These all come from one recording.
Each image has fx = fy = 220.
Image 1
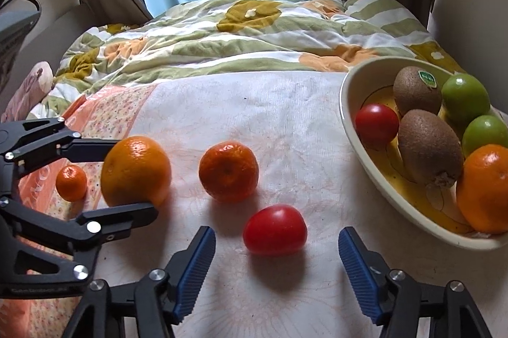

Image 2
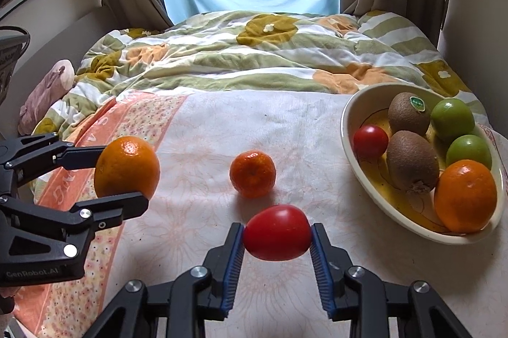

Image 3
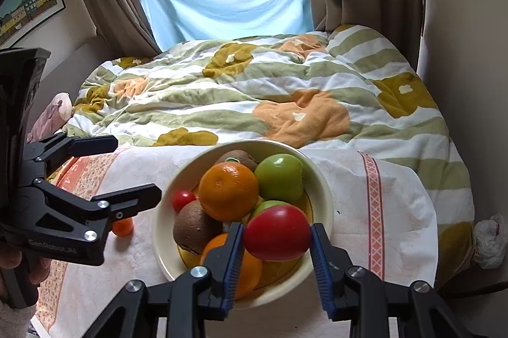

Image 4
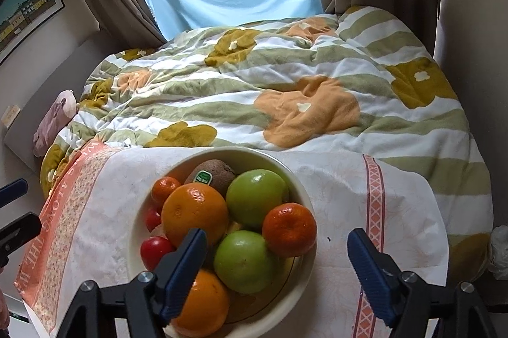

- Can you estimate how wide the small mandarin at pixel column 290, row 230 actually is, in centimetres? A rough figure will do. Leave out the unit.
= 4
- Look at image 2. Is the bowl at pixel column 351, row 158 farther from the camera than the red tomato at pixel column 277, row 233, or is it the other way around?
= bowl
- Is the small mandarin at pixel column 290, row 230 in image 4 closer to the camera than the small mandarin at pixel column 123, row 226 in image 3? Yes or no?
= Yes
